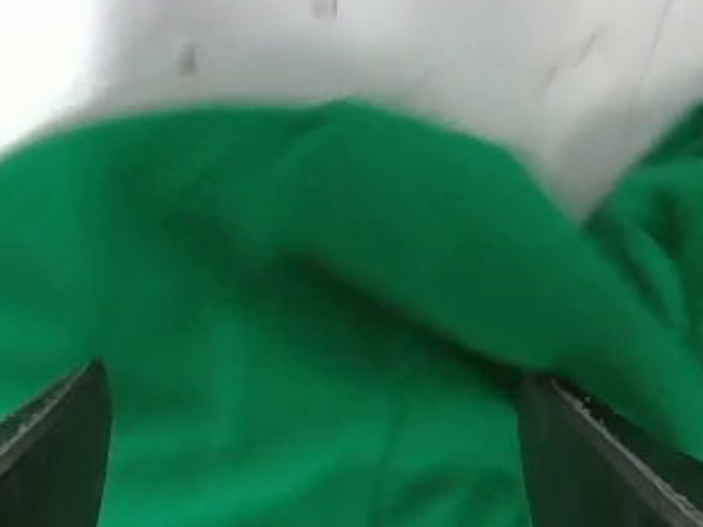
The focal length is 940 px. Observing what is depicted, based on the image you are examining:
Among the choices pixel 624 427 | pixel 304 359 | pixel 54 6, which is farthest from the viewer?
pixel 304 359

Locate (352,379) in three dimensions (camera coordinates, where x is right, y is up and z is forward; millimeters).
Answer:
(0, -20, 162)

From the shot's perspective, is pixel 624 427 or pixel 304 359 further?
pixel 304 359

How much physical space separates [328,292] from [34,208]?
49 mm

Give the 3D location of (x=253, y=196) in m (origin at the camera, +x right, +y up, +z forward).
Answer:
(-0.016, 0.011, 0.149)

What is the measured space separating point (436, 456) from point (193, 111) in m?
0.07

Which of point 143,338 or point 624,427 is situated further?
point 143,338

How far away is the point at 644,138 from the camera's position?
0.512 ft

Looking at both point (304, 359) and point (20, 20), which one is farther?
point (304, 359)

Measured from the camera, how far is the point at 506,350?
151 millimetres

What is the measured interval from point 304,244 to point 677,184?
6.1 centimetres

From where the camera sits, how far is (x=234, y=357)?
0.16 metres

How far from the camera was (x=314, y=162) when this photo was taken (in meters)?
0.15

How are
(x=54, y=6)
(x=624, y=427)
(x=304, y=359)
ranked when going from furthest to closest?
(x=304, y=359) → (x=54, y=6) → (x=624, y=427)

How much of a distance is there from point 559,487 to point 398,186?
0.164ft

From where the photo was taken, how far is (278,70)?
0.477ft

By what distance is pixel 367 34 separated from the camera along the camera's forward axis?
0.14 metres

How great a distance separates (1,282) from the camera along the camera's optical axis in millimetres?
150

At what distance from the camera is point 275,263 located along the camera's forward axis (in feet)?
0.50

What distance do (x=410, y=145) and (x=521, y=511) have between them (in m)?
0.07

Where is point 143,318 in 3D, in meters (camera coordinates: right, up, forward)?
(-0.035, -0.009, 0.155)

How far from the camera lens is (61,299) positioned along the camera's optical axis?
152 mm

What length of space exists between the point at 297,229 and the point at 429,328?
0.089 feet
